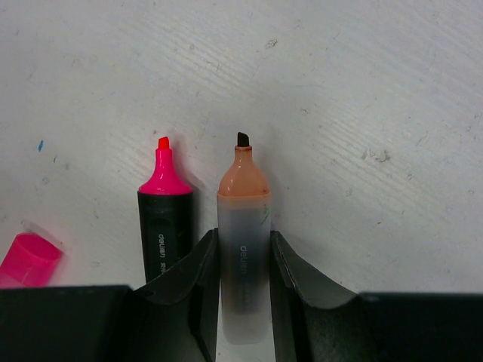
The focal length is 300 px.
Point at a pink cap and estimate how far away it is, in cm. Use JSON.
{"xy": [32, 258], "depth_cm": 15.9}
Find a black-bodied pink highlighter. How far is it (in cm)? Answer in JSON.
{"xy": [164, 197], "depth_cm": 14.0}
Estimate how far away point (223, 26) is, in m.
0.14
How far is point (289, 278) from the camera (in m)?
0.09
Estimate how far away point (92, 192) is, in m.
0.16
